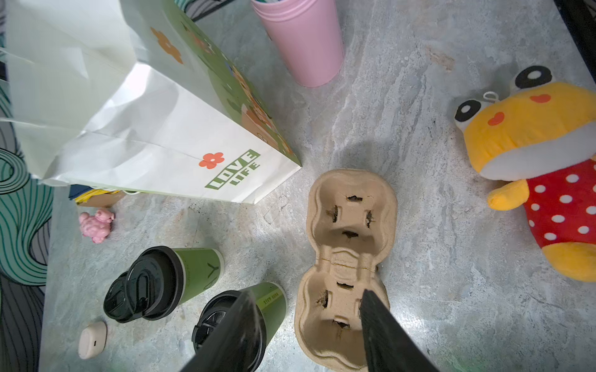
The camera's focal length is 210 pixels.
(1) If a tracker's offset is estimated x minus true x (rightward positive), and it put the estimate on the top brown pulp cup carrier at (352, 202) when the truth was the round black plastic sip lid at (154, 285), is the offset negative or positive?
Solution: positive
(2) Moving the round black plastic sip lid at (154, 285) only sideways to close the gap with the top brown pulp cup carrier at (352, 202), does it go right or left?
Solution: right
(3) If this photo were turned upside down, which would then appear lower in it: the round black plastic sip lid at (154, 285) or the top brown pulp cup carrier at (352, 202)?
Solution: the top brown pulp cup carrier
